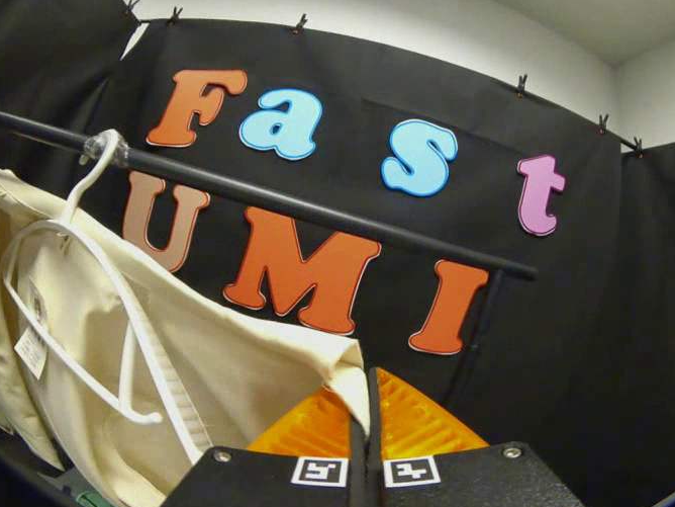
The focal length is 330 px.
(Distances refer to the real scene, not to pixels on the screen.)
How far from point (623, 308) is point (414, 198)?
89.4 cm

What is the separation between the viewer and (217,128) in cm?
90.4

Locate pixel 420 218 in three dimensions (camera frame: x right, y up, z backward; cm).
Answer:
(23.5, 11.1, -88.3)

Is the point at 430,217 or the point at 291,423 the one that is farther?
the point at 430,217

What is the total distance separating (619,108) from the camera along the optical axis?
106.3 cm

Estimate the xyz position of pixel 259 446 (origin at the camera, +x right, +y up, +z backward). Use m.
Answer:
(-0.026, -0.072, -0.085)

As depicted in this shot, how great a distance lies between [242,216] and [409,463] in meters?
0.88

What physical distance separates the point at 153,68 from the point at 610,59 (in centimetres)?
262.7

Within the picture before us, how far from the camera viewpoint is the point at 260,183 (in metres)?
0.89

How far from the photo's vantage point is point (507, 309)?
89.1cm

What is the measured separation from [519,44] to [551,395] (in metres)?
1.74

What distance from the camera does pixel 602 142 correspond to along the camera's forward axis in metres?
0.88

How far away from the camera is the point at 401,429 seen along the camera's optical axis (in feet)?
0.31

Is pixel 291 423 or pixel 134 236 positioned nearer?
pixel 291 423

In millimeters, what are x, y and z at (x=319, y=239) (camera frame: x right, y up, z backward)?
(-48, 43, -871)

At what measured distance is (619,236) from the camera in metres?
0.87

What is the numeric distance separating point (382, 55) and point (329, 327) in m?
1.01

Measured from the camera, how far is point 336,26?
935 millimetres

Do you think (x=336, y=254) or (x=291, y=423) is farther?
(x=336, y=254)

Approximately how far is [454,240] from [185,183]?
0.78 meters

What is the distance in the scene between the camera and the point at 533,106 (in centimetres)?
89.6
